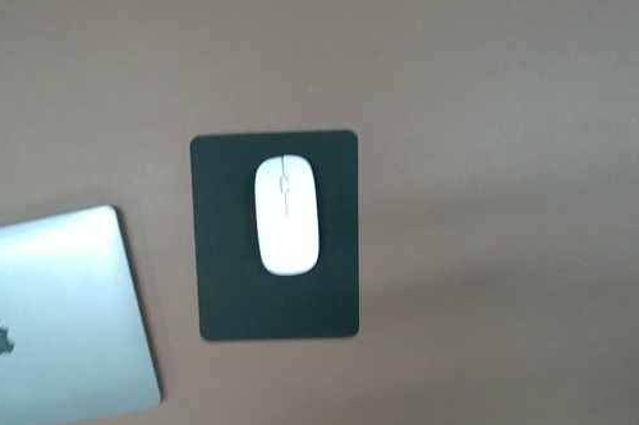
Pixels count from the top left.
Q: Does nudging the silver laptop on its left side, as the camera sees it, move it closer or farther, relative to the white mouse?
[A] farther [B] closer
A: B
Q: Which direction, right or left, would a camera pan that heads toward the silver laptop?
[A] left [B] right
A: A
